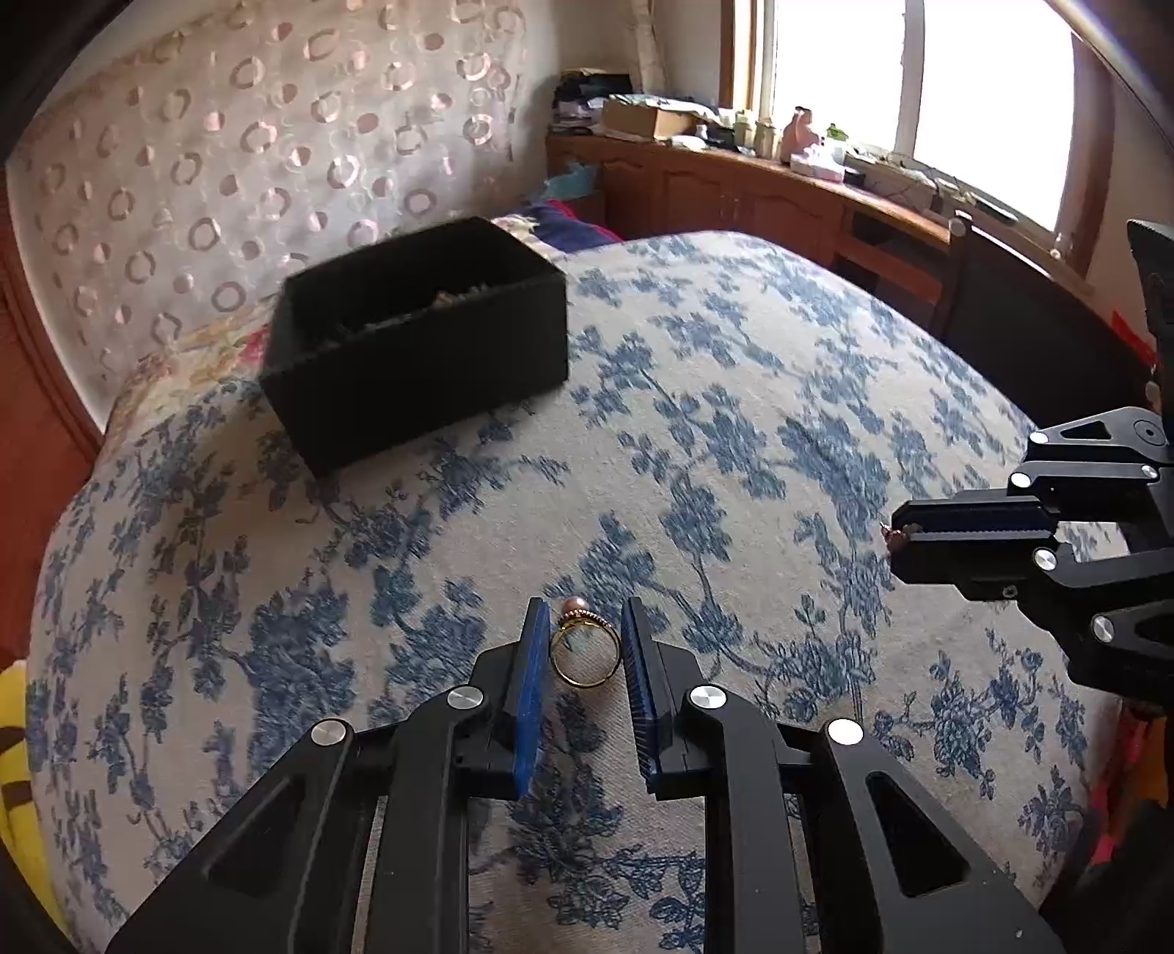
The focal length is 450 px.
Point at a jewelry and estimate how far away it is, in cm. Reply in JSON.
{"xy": [577, 614], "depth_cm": 13.0}
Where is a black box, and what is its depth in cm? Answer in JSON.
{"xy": [368, 365], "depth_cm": 15.1}
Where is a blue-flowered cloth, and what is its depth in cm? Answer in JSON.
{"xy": [739, 425], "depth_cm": 19.2}
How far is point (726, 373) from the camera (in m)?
0.217
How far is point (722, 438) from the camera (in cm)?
18.6
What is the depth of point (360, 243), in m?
1.571
